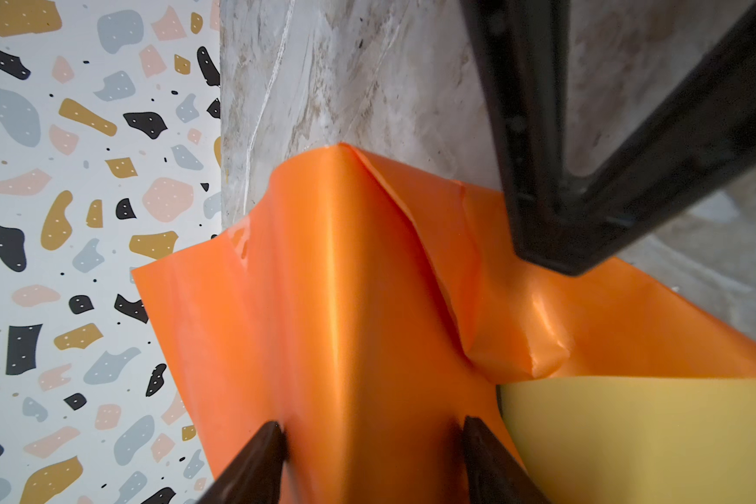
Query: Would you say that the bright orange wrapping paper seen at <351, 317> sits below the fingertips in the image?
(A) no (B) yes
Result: A
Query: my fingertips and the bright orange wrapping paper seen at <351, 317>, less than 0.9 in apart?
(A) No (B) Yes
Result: A
